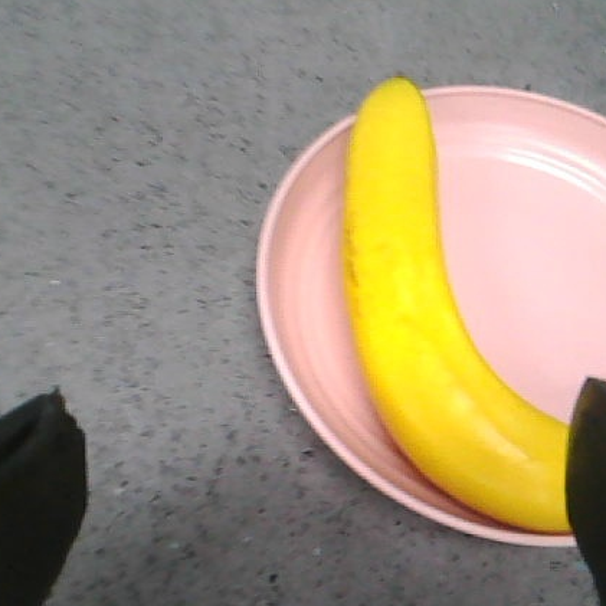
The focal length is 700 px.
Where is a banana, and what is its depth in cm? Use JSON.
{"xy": [472, 436], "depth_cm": 22.0}
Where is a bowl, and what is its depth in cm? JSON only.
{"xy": [595, 264], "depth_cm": 30.2}
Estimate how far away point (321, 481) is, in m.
0.247
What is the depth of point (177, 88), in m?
0.328
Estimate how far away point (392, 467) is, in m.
0.242
